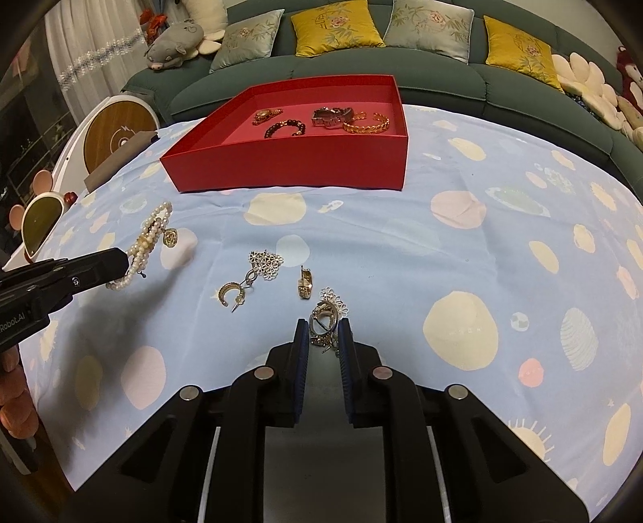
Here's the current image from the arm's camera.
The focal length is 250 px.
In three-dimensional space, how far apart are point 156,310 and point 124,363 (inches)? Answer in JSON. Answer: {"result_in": 2.0}
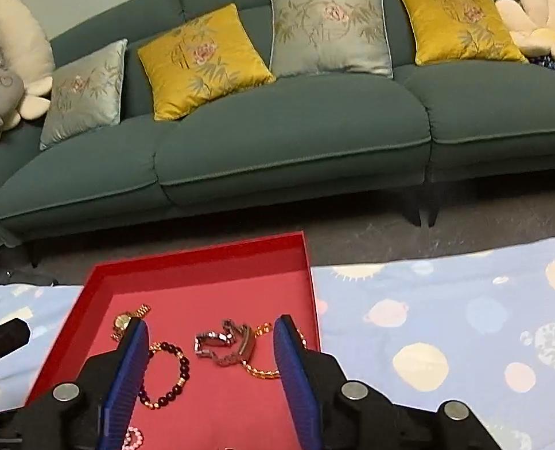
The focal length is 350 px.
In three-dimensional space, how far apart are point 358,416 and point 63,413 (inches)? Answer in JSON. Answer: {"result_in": 2.5}
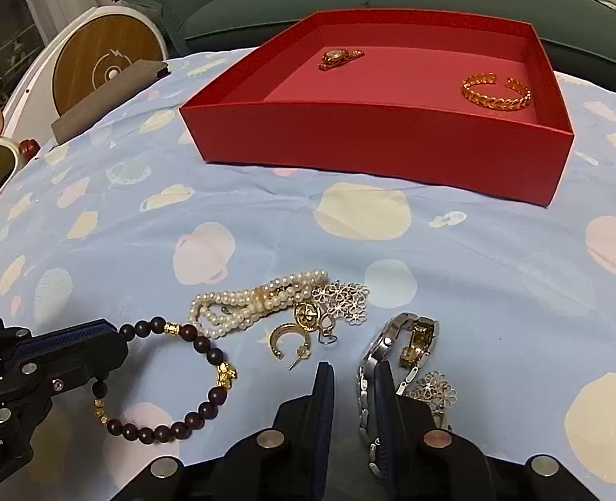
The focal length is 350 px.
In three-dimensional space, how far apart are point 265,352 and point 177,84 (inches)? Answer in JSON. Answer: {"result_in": 15.5}
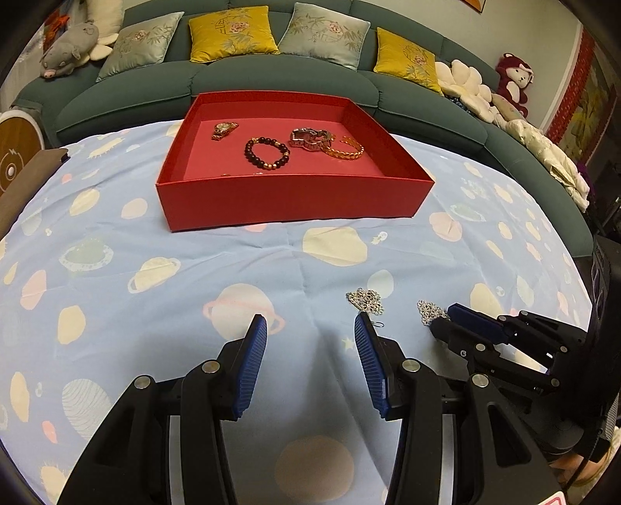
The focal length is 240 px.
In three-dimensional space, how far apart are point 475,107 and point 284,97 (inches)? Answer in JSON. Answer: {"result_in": 52.1}
